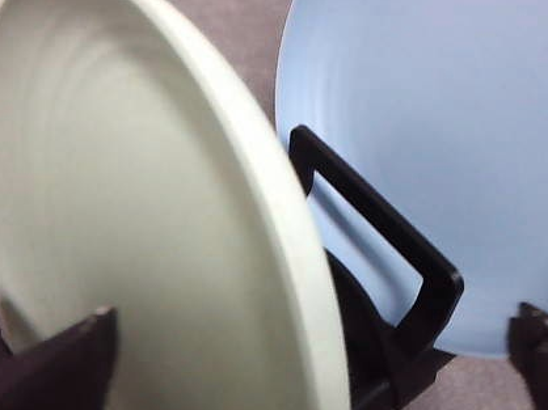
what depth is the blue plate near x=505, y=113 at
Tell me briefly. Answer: Depth: 23 centimetres.
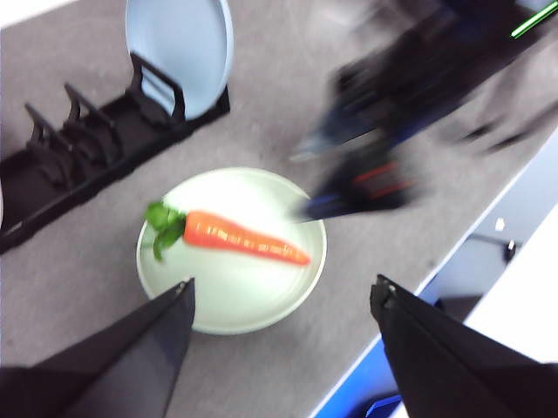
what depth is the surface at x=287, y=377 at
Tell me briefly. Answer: Depth: 37 centimetres.
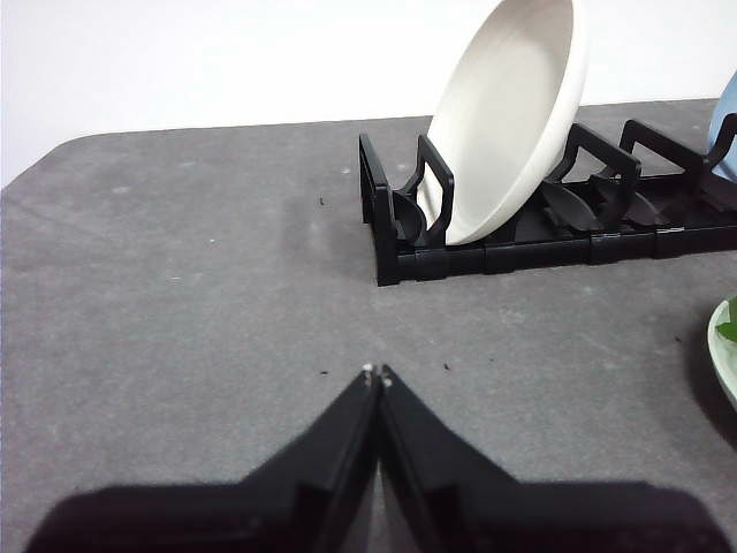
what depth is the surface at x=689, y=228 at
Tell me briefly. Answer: Depth: 40 centimetres.
